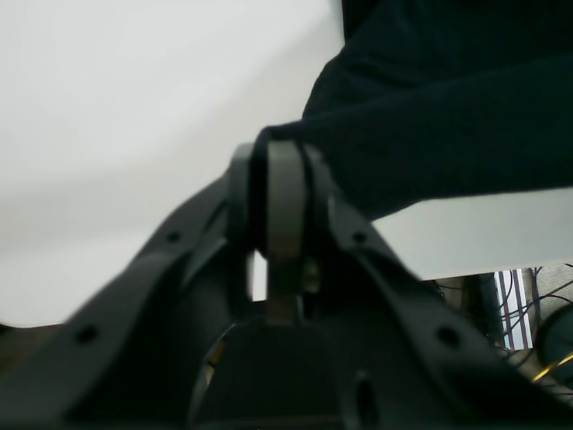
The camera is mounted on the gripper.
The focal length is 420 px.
Who is nearer to the camera, the spot at pixel <87, 295> or the spot at pixel <285, 270>?
The spot at pixel <285, 270>.
Where along the depth axis is the spot at pixel <20, 195>, counting from the camera?
About 28.4cm.
The spot at pixel <235, 103> is how far from the camera?
About 26.1cm.
How far into the scene is the spot at pixel <70, 93>, counting from the camera?
About 27.0cm.
Compute the depth of the spot at pixel <136, 102> in camera coordinates.
About 26.7cm.
How far is the spot at pixel <448, 237> from me, looking through this camera?
About 26.8cm.
Distance between the spot at pixel <70, 93> and the spot at pixel <136, 102> please
About 4.7cm.
